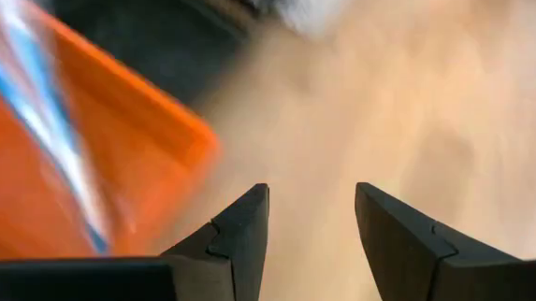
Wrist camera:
- gripper has to go left to reach the orange plastic bin at (121, 147)? Answer in JSON.
- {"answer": true}
- Operator check: the blue-and-white wrapped toothbrush at (45, 129) left or right of TCP? Answer in JSON.
- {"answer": "left"}
- Distance between end-effector fingertips and the black bin at (158, 30) in metres? Answer in JSON.
- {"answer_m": 0.18}
